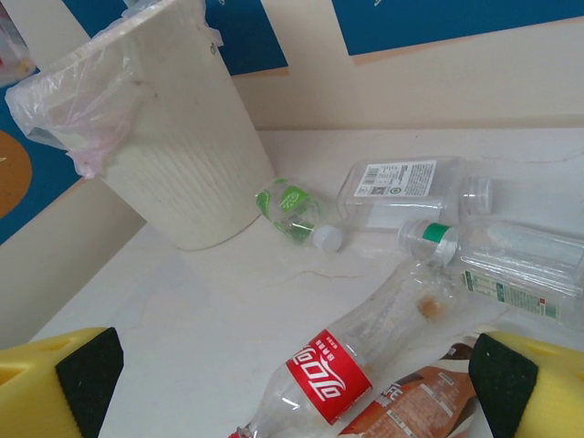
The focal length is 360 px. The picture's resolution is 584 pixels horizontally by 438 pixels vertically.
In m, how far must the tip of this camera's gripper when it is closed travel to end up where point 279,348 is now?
0.30

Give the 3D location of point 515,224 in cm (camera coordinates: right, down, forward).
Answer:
(23.1, 0.5, 36.6)

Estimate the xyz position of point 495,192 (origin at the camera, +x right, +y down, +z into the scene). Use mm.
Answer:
(234, -31, 406)

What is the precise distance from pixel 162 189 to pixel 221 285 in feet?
0.49

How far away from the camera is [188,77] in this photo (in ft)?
1.39

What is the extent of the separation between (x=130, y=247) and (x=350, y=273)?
444 mm

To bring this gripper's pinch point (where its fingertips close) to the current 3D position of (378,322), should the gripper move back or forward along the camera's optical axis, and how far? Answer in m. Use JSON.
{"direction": "forward", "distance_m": 0.233}

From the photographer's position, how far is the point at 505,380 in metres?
0.08

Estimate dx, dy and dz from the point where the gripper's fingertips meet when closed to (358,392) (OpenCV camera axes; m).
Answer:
(0.051, 0.102, 0.183)

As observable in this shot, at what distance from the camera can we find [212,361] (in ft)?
1.32

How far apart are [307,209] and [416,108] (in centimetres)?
24.5

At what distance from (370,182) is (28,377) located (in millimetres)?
395

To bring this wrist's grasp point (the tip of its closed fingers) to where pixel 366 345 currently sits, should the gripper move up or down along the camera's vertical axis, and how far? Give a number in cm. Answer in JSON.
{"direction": "down", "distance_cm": 7.4}

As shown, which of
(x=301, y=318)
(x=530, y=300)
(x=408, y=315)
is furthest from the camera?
(x=301, y=318)

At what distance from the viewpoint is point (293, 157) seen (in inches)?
25.58

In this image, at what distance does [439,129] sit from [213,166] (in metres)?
0.34

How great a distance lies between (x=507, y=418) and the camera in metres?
0.08

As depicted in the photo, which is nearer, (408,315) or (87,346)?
(87,346)

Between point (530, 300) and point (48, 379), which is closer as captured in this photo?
point (48, 379)

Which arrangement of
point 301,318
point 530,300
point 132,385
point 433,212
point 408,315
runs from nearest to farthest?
1. point 530,300
2. point 408,315
3. point 433,212
4. point 301,318
5. point 132,385

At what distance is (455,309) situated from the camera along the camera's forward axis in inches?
13.00

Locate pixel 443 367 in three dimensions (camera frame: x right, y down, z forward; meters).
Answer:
(0.112, 0.109, 0.262)

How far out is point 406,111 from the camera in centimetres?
54.9

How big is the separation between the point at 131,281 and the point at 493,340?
0.59m

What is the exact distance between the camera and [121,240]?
2.403 feet

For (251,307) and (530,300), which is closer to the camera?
(530,300)

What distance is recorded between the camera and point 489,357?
0.09 m
